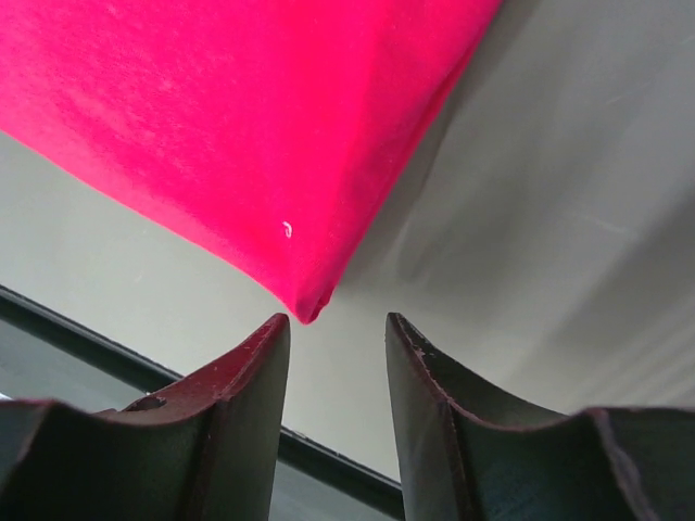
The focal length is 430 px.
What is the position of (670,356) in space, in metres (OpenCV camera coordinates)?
(0.102, 0.029, 0.132)

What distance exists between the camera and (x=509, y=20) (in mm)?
98

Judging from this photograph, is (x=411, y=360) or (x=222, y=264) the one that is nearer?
(x=411, y=360)

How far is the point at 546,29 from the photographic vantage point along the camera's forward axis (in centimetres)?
9.7

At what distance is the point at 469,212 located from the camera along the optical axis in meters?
0.129

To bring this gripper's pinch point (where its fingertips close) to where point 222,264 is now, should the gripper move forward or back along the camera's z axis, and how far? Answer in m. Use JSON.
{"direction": "forward", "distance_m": 0.031}

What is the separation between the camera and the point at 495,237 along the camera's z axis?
130mm

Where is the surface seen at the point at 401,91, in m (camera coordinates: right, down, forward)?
(0.014, -0.044, 0.109)

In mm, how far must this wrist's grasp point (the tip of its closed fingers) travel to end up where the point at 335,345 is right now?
39

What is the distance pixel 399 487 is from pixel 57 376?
0.253m

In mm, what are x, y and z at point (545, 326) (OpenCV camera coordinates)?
(67, 21, 142)

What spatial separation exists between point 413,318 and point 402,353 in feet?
0.163

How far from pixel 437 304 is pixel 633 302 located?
0.197ft

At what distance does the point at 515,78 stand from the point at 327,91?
48 millimetres

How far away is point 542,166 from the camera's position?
114 mm

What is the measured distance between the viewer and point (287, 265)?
145 millimetres

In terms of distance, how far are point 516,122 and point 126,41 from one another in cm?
11.3

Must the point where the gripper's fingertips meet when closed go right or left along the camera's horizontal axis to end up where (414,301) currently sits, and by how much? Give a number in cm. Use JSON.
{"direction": "right", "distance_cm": 2.8}

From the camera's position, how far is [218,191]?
0.141m

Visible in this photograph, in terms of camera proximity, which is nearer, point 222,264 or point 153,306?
point 222,264

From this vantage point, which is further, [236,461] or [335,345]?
[335,345]

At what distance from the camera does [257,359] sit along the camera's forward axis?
99 millimetres

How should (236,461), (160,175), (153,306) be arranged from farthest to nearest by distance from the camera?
(153,306)
(160,175)
(236,461)

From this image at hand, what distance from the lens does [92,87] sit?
0.134m

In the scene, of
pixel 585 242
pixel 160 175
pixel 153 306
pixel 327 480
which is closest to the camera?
pixel 585 242

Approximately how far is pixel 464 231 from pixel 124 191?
119 millimetres

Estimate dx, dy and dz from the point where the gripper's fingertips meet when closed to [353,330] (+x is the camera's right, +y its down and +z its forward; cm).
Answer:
(0.6, 0.7, 2.6)
